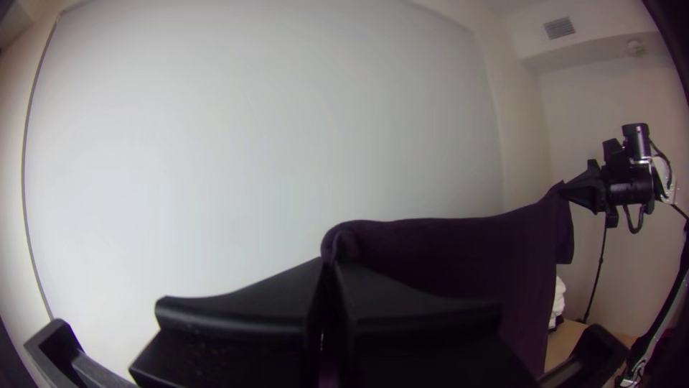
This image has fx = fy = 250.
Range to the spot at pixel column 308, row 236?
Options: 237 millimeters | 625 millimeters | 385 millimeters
625 millimeters
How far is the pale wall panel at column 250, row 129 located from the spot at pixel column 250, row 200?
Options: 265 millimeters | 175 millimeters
175 millimeters
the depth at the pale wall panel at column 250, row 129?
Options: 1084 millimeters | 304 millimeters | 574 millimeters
574 millimeters
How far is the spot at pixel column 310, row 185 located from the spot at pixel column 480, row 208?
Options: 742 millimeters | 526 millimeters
742 millimeters
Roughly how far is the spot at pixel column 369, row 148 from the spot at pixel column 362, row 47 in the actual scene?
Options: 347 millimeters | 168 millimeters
347 millimeters
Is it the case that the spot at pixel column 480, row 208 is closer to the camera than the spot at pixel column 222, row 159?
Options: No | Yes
No
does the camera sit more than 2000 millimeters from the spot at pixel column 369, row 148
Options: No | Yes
No
